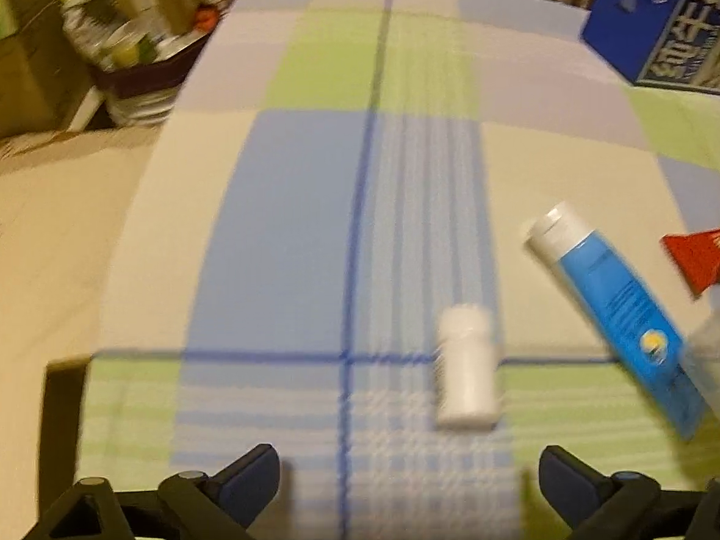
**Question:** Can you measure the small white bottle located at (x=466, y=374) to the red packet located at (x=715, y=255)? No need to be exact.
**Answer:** Approx. 7 in.

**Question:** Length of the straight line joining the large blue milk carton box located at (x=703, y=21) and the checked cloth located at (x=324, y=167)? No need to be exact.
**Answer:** Approx. 15 in.

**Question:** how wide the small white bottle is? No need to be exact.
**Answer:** Approx. 1 in.

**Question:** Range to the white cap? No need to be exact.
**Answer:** Approx. 8 in.

